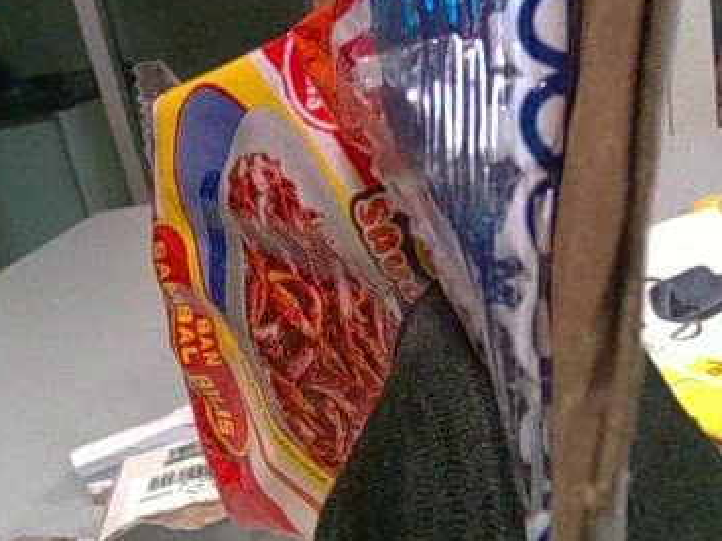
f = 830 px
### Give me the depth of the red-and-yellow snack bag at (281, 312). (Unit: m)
About 0.147 m

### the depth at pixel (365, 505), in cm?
About 6.7 cm

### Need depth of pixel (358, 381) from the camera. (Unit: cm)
About 14.0 cm

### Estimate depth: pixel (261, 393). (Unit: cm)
About 16.2 cm

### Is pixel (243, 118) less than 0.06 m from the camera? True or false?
False

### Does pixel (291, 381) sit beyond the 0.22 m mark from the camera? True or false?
False

